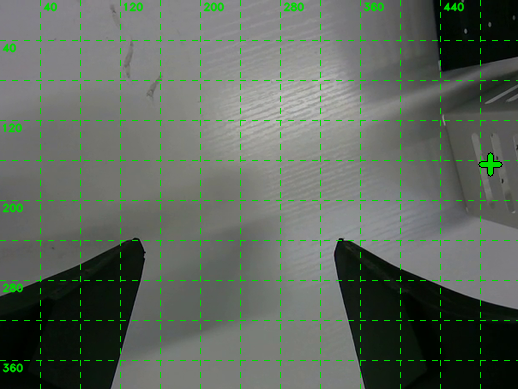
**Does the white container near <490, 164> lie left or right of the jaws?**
right

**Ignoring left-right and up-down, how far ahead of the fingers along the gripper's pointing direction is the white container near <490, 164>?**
5.9 cm

